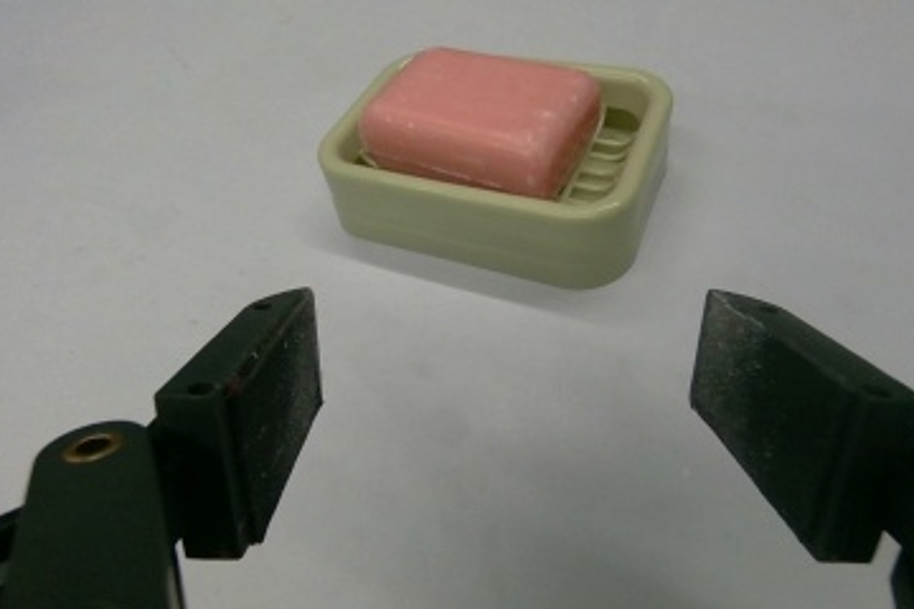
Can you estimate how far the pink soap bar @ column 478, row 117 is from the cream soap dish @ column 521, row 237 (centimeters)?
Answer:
4.4 centimetres
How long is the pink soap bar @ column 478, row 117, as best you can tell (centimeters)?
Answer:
8.0 centimetres
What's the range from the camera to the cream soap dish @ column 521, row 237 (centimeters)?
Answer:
18.3 centimetres
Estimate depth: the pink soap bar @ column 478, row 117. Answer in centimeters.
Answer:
18.7 centimetres
